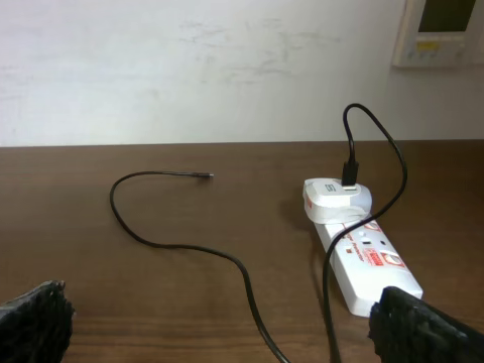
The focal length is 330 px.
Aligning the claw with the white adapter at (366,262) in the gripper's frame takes 134 millimeters right and 128 millimeters down.
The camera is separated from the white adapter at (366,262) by 310 millimeters.
